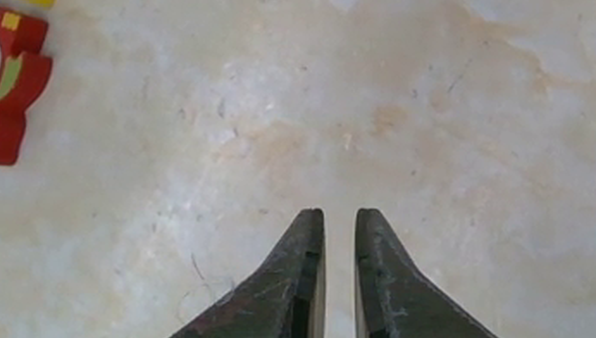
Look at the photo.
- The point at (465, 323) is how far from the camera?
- 9.0cm
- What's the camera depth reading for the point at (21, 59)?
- 33.8cm
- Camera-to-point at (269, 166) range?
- 31.1cm
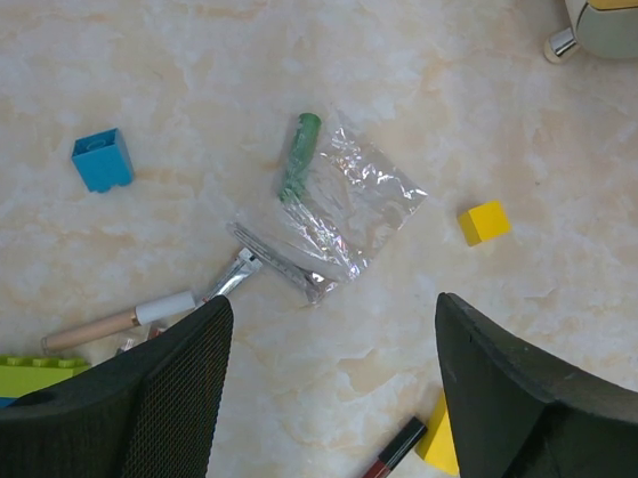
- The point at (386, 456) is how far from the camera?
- 33.6cm
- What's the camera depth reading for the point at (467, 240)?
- 37.4cm
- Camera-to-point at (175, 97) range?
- 38.3cm
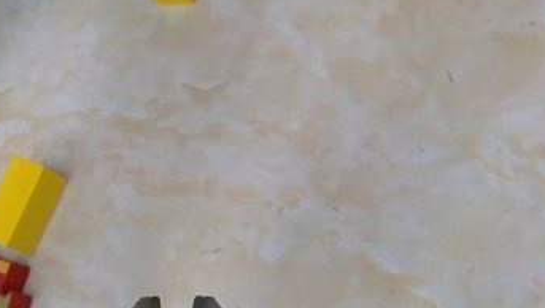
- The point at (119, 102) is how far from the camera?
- 40.7cm
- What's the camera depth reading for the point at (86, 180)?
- 39.4cm
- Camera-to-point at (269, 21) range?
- 39.5cm
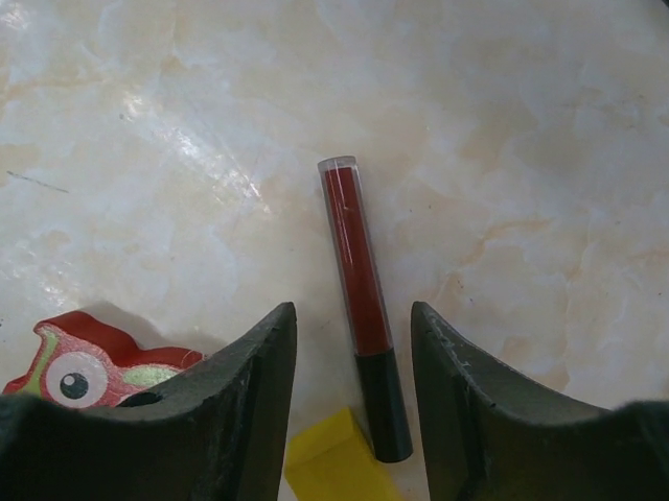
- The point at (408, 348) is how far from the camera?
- 16.1cm
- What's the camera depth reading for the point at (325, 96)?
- 15.7cm
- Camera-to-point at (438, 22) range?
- 15.8cm
